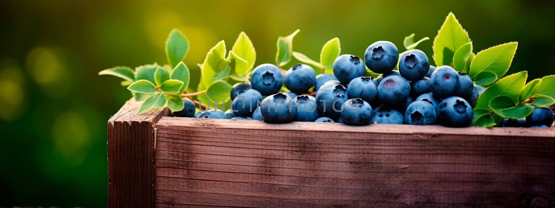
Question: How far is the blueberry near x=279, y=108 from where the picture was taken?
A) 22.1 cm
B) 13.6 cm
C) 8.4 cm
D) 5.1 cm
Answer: A

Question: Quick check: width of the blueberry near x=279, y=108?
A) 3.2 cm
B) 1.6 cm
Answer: B

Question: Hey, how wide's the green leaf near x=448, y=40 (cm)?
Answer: 1.4 cm.

